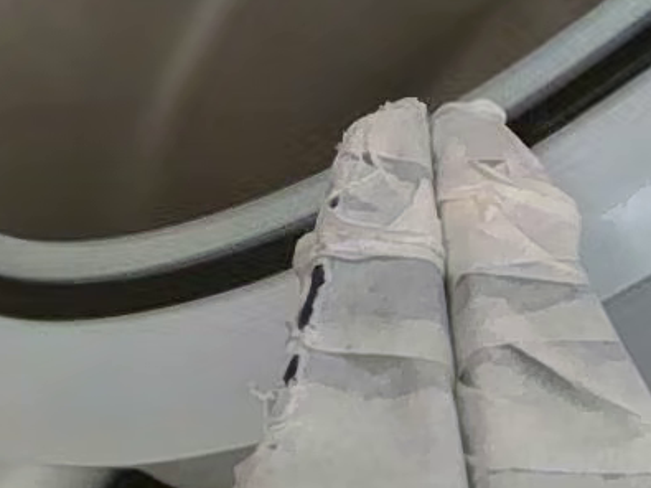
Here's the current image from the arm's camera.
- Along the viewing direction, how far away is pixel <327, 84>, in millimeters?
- 366 mm
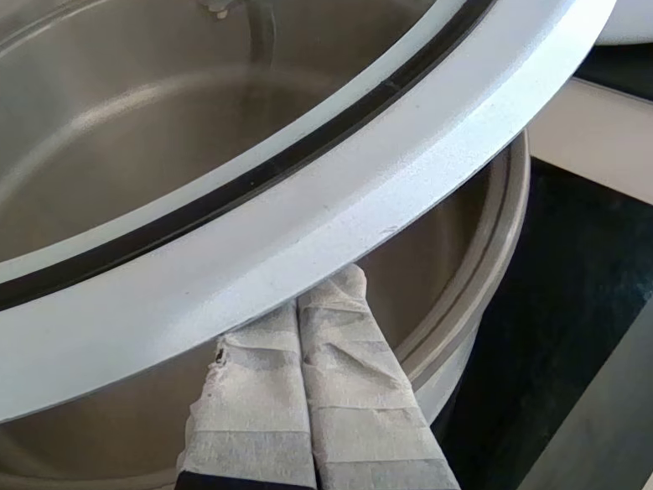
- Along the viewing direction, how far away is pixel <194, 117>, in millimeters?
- 372 mm
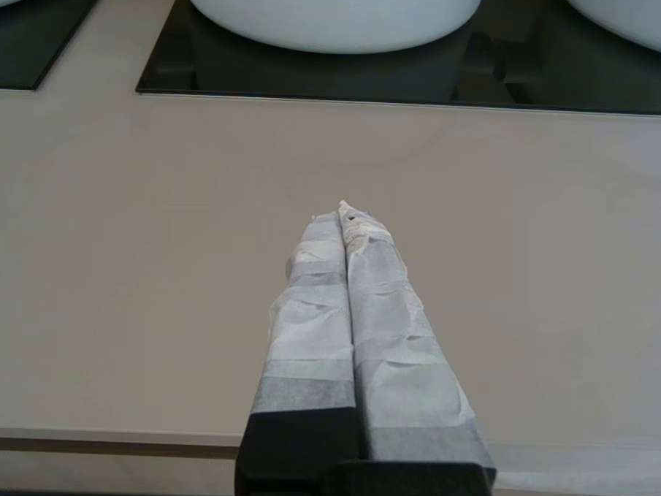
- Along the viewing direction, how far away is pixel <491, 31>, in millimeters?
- 452 mm
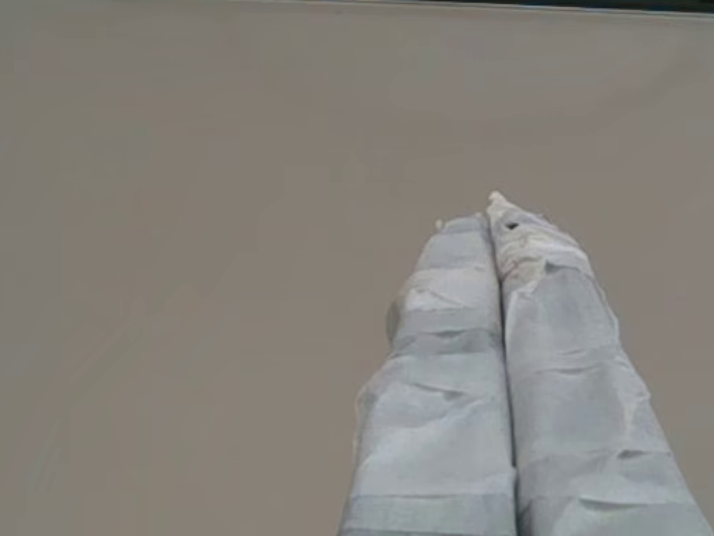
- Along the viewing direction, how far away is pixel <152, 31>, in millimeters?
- 373 mm
